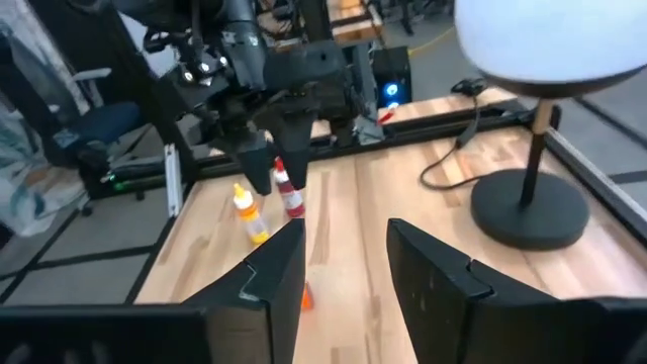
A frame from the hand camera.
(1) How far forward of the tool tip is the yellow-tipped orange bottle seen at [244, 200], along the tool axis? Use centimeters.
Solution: 37.9 centimeters
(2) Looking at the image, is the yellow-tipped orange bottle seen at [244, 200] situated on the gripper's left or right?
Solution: Left
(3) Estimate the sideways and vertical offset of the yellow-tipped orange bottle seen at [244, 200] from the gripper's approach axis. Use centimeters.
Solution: Left by 13.5 centimeters / down by 15.8 centimeters
